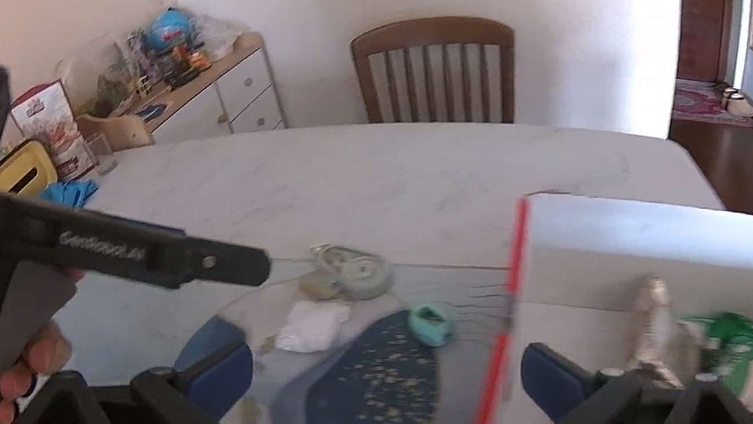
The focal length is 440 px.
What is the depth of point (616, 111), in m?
1.166
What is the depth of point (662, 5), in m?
0.906
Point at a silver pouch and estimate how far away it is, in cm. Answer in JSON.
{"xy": [658, 332], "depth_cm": 25.2}
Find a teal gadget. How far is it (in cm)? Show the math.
Location: (430, 326)
Edge pixels: (412, 308), (447, 343)
Size in pixels = sqrt((447 - 412)^2 + (343 - 308)^2) = 49 px
True size: about 4.0 cm
Distance from the camera = focal length * true size / size in pixels = 440 * 4.0 / 49 = 35.9 cm
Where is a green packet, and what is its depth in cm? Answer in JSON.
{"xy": [728, 332], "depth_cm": 26.3}
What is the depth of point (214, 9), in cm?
118.3
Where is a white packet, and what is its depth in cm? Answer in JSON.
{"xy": [312, 326], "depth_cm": 35.2}
